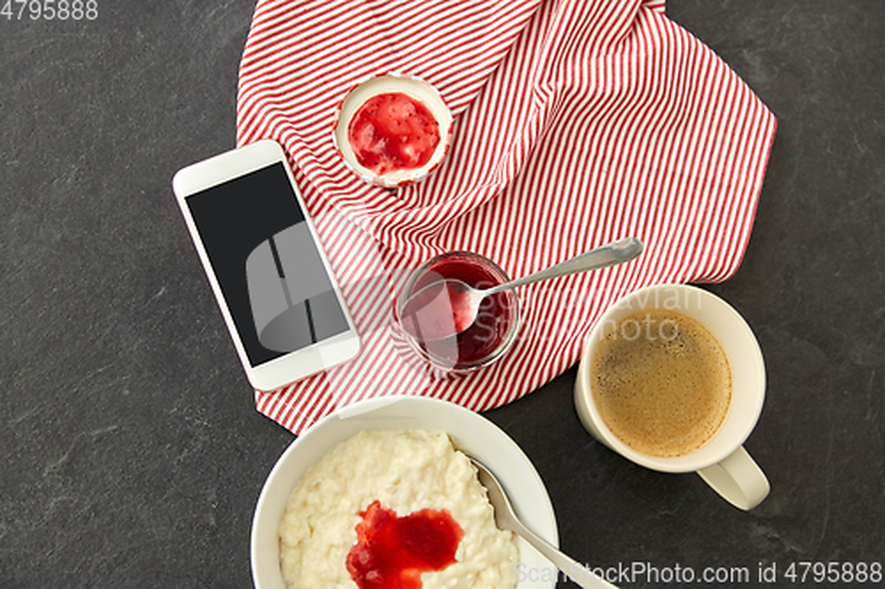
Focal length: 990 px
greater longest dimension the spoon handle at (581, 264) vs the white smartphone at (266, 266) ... the white smartphone
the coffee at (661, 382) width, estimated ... 3.1 inches
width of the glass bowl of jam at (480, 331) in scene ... 2.7 inches
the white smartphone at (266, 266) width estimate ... 2.6 inches
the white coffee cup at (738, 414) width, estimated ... 3.7 inches
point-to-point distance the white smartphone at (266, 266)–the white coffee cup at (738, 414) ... 10.6 inches
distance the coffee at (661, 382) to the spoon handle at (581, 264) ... 3.2 inches
